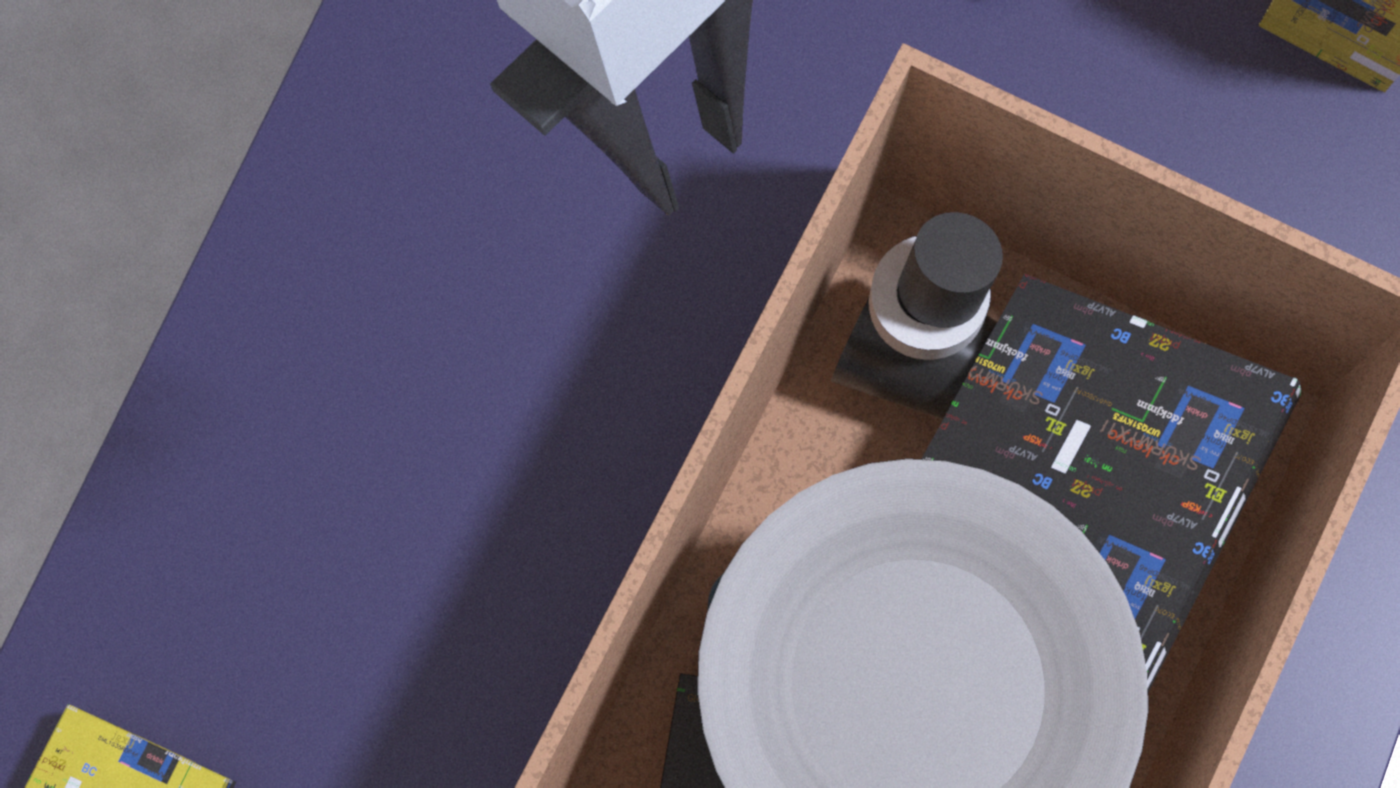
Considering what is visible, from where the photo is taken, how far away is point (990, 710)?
0.984 m

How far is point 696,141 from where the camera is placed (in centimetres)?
117.1

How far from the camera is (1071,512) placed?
1.026 m

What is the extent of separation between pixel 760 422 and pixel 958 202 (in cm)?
14.7

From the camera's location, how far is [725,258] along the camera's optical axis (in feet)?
3.794

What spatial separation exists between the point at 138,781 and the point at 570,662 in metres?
0.211

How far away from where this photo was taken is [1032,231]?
1116 millimetres

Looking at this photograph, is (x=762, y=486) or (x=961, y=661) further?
(x=762, y=486)

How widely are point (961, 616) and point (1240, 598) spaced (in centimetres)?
16.5

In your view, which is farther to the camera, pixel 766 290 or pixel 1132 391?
pixel 766 290

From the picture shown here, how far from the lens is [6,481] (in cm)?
188.1

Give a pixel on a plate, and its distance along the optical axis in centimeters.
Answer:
(921,642), 98.9 centimeters

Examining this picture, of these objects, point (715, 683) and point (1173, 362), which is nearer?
point (715, 683)

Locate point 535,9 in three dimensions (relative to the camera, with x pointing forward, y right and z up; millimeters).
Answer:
(630, -46, 107)

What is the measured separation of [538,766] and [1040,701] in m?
0.223

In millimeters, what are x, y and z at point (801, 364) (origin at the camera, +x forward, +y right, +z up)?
(1141, 51, 15)

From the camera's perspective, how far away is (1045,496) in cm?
103.2

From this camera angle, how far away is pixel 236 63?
1.968 meters
